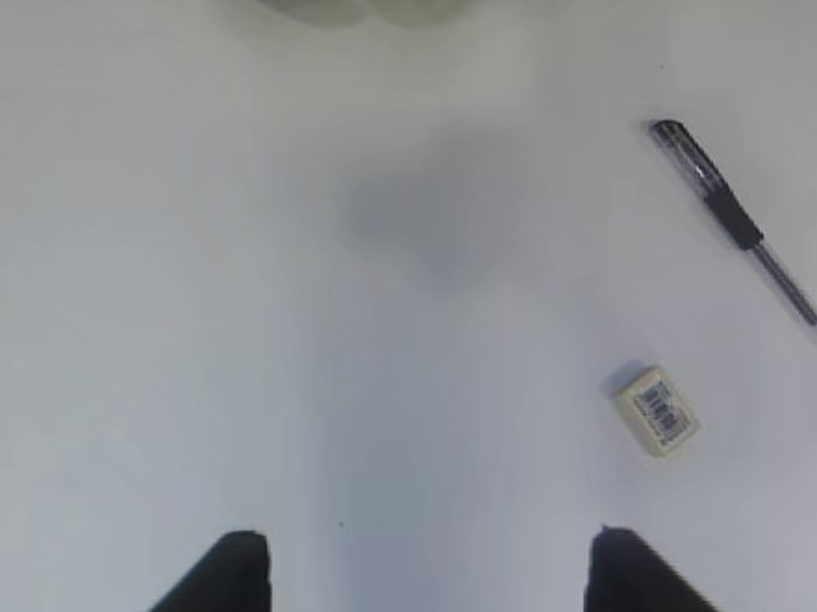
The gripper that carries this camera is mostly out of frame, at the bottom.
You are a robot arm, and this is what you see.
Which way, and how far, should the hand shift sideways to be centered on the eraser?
Right: 0.094 m
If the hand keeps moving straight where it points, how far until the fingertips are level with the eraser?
Roughly 0.239 m
